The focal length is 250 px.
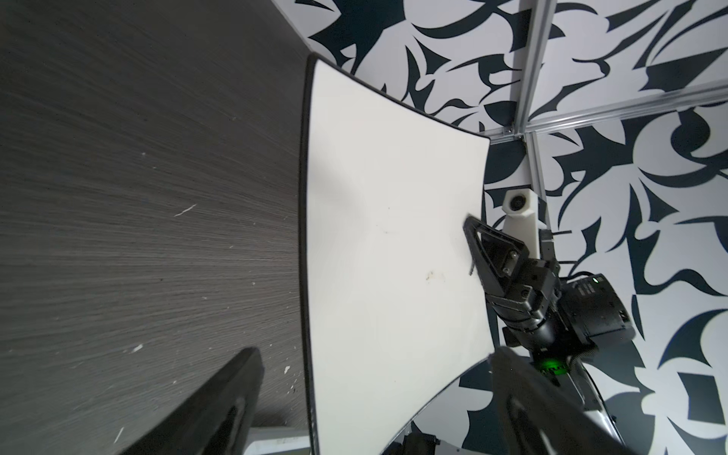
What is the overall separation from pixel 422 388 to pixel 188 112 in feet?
1.08

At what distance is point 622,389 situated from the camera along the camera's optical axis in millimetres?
637

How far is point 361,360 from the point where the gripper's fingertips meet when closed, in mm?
63

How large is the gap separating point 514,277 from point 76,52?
16.64 inches

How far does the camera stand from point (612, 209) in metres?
0.71

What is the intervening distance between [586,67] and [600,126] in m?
0.24

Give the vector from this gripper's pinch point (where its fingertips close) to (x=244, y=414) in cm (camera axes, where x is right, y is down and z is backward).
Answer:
(-4.2, 1.0, 1.0)

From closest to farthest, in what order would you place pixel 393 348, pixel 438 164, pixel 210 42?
pixel 393 348 < pixel 438 164 < pixel 210 42

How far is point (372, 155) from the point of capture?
0.499 feet

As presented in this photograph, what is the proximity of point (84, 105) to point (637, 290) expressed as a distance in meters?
1.05

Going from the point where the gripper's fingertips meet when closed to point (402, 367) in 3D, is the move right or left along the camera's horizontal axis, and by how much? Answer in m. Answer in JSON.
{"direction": "right", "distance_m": 0.021}

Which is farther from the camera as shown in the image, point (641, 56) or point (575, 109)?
point (575, 109)

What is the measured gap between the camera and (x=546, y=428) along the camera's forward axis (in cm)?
6.6

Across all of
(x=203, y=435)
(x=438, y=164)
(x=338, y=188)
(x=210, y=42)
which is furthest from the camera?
(x=210, y=42)

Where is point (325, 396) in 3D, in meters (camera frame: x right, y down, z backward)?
(-0.025, 0.086, -0.130)

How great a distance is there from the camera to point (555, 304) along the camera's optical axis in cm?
29.8

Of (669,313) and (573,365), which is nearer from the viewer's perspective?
(573,365)

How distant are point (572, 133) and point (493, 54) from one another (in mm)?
415

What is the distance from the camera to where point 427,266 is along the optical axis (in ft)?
0.68

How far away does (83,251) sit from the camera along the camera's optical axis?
7.34 inches

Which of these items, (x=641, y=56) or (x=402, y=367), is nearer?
(x=402, y=367)

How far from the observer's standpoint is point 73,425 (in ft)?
0.58

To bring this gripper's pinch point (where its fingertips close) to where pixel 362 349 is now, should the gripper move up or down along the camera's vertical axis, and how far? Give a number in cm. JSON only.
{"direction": "down", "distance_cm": 2.1}

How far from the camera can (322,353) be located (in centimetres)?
13.0

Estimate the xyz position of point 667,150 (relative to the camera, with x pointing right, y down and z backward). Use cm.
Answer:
(79.1, -16.9, -68.2)

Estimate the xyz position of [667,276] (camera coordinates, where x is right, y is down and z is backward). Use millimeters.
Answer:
(742, 141, -640)

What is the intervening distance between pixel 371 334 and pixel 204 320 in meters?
0.20
